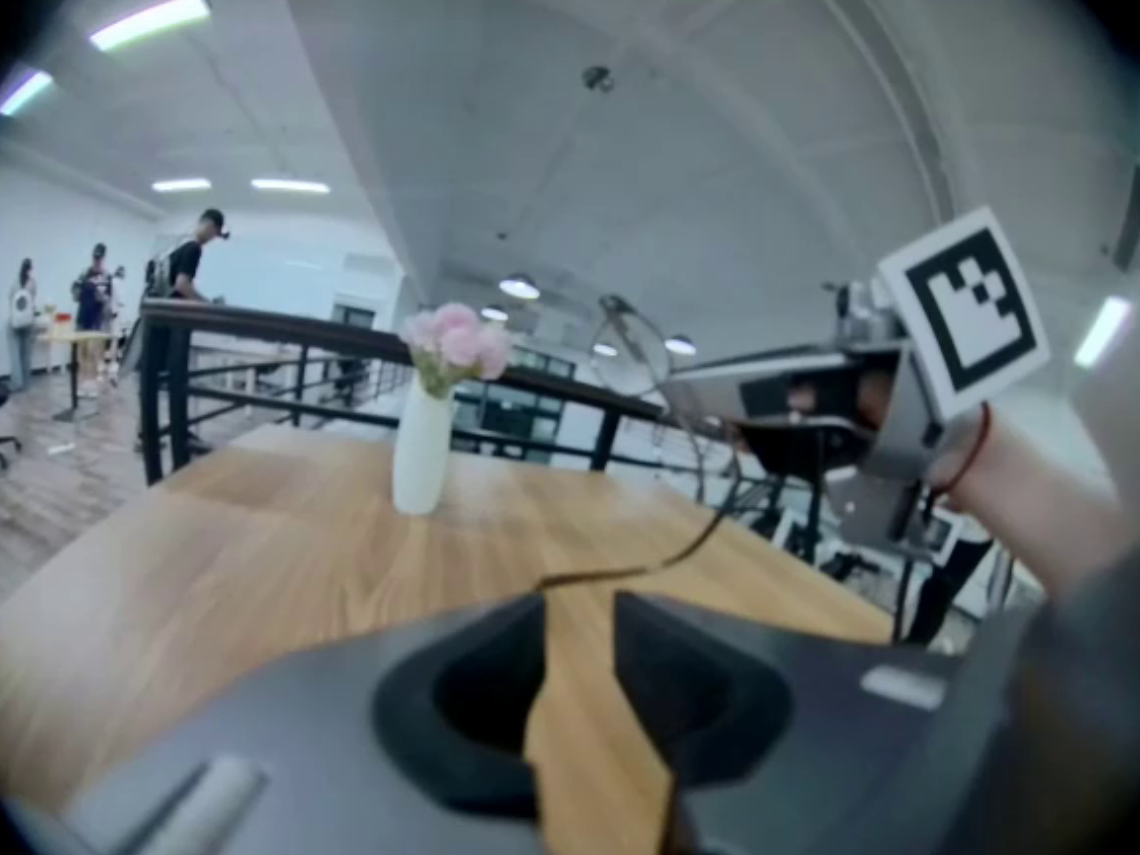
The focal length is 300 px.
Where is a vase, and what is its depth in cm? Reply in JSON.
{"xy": [423, 445], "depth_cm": 38.1}
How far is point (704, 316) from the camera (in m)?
5.177
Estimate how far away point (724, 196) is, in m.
2.509
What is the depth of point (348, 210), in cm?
275.5
